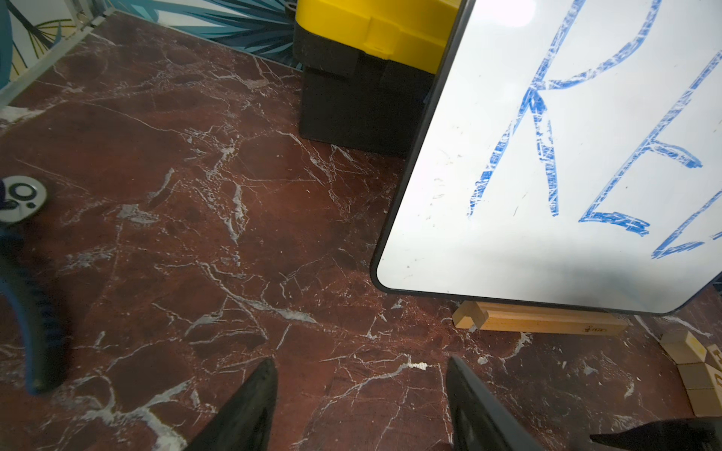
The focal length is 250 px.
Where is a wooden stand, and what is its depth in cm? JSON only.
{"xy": [492, 317], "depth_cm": 22.7}
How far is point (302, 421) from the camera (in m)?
0.20
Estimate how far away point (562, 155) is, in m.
0.18
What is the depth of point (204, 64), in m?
0.35
